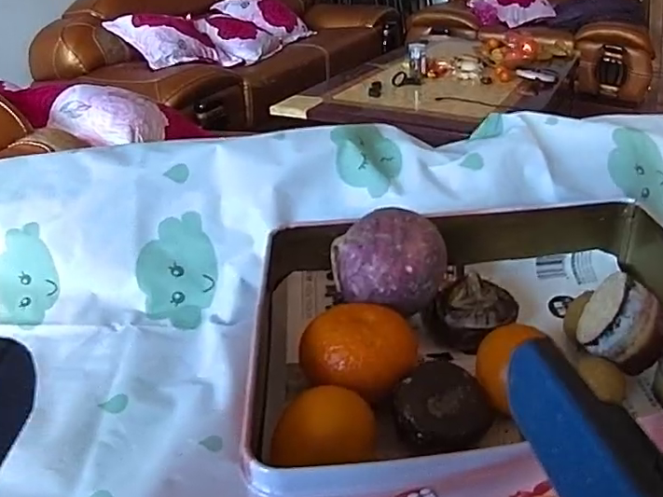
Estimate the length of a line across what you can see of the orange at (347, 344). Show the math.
Actual span: about 4.6 cm
Endpoints: (303, 330), (414, 366)
Span in the image = sqrt((414 - 303)^2 + (366 - 330)^2) = 117 px
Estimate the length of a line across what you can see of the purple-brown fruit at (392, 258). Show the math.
Actual span: about 5.1 cm
Endpoints: (332, 245), (445, 271)
Span in the image = sqrt((445 - 332)^2 + (271 - 245)^2) = 116 px
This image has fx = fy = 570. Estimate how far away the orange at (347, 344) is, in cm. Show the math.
Distance from the camera = focal length * actual span / span in the image = 570 * 4.6 / 117 = 22.4 cm
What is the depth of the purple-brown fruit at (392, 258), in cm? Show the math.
Distance from the camera = focal length * actual span / span in the image = 570 * 5.1 / 116 = 25.1 cm
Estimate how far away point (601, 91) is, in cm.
286.8
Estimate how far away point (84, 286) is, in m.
0.306
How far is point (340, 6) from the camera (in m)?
3.670
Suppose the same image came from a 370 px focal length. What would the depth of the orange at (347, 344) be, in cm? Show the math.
Distance from the camera = focal length * actual span / span in the image = 370 * 4.6 / 117 = 14.5 cm
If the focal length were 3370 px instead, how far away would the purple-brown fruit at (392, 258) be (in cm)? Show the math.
Distance from the camera = focal length * actual span / span in the image = 3370 * 5.1 / 116 = 148.2 cm
